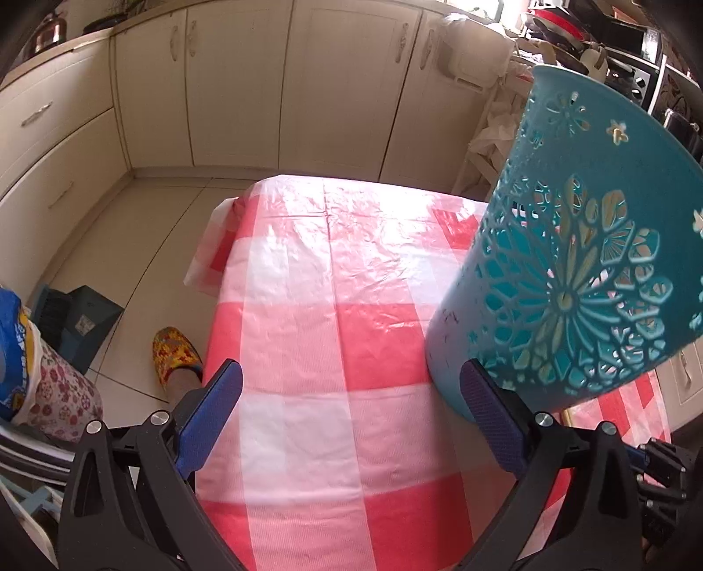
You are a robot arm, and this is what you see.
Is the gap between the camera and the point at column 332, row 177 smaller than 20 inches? no
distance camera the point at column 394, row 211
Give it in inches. 9.6 inches
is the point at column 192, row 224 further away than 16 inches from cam yes
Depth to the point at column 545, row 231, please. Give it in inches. 2.6 inches
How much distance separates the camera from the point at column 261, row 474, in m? 0.099 meters
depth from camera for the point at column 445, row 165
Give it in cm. 85.6 centimeters
